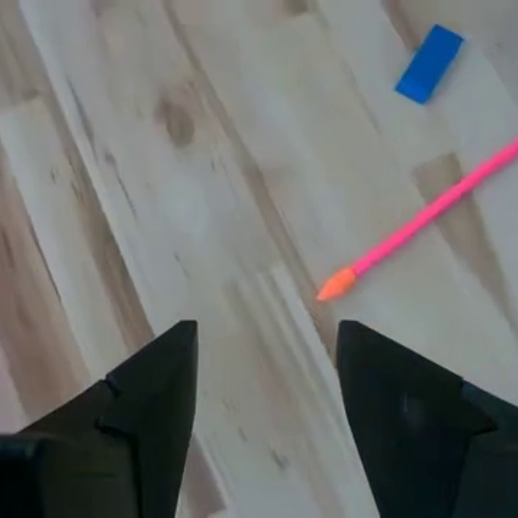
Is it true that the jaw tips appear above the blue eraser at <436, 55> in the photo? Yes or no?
no

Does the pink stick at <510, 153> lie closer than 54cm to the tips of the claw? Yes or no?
yes

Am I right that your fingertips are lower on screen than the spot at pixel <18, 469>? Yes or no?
no

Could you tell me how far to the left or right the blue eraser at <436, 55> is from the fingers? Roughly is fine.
right 12cm

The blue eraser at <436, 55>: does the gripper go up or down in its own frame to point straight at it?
up

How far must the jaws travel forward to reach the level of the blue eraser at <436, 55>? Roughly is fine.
roughly 23cm

